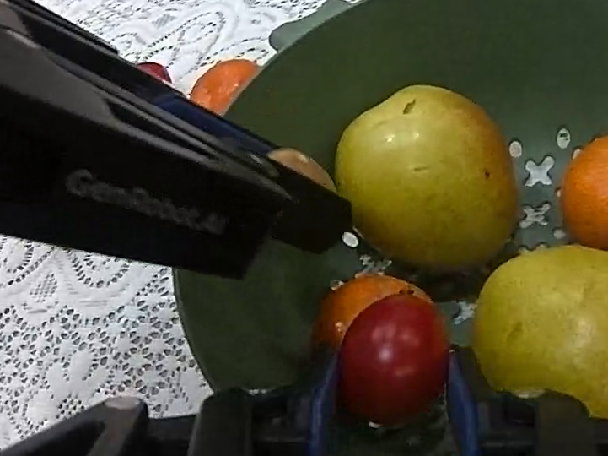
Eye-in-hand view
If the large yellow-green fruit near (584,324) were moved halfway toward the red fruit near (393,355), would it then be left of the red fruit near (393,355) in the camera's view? No.
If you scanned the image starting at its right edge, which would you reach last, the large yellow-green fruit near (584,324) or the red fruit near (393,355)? The red fruit.
